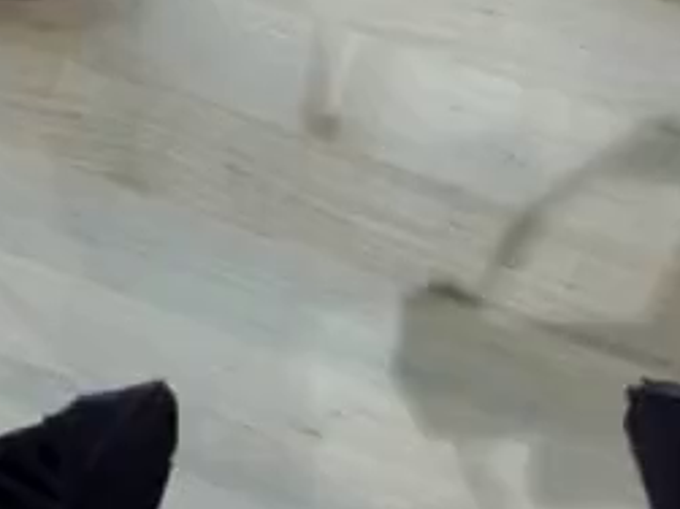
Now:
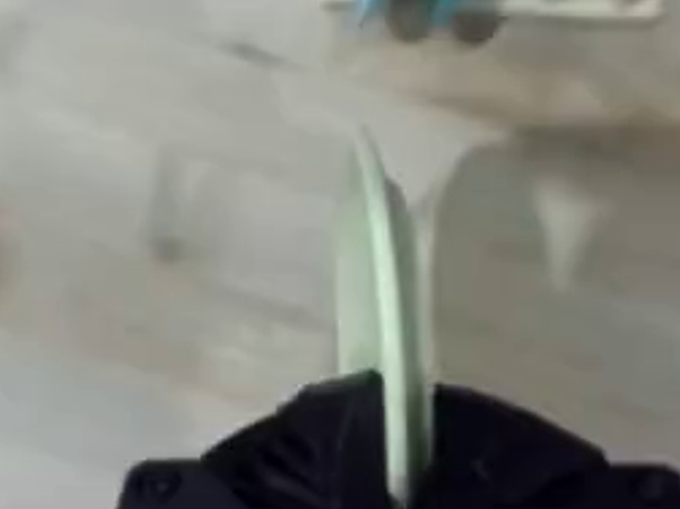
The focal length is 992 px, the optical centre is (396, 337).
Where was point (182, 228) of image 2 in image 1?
[340, 107]
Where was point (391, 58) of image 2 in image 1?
out of view
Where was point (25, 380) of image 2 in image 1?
[186, 258]
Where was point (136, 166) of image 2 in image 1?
[297, 45]
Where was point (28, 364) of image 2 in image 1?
[189, 242]
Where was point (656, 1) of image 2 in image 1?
out of view
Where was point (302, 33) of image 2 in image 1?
out of view
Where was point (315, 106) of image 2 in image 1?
out of view
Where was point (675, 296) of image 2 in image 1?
out of view
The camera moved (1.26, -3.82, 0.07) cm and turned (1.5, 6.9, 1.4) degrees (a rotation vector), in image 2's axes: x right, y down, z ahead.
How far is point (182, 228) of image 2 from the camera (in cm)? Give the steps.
In image 1: (340, 107)
Lens distortion: small
With the camera's turn undone = (340, 107) rotated by (-1.5, -6.9, -1.4) degrees = (214, 134)
Shift in y = 134 - 228 = -94 px
Pixels from centre = 134 - 337 = -203 px
Depth = (focal length * move down - pixels from centre * move ahead) / shift = (992 * (-3.82) - (-203) * 0.07) / (-94) = (-3789.44 - (-14.21)) / (-94) = -3775.23 / (-94) = 40.2 cm
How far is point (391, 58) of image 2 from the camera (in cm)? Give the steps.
In image 1: out of view, so can't triangulate
Estimated depth ≈ 38.8 cm
